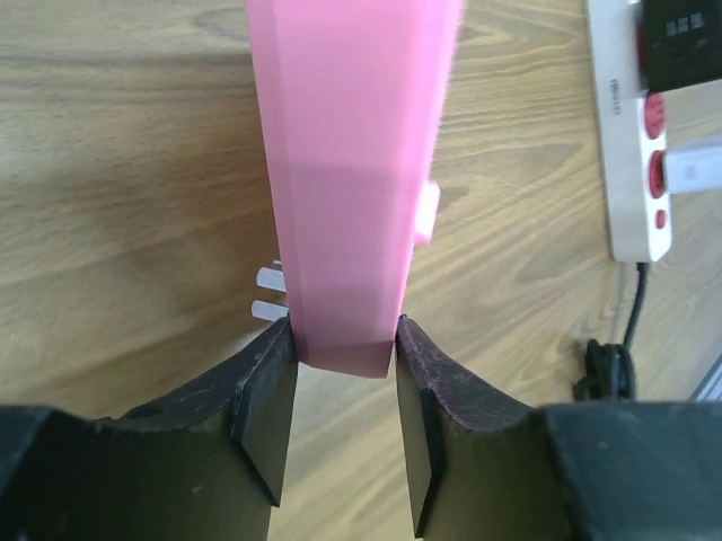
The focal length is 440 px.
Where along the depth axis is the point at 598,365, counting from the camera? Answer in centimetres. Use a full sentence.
Relative to the camera, the point at 598,365 sits at a depth of 30.7 cm.
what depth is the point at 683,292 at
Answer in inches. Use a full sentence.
Measured from the camera, the point at 683,292 is 18.9 in away.
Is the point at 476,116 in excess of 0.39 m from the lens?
No
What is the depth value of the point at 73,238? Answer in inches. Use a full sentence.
The camera is separated from the point at 73,238 by 5.1 in.
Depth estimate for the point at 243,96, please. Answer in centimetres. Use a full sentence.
Measured from the camera, the point at 243,96 is 15.8 cm away.
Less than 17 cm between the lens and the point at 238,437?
Yes
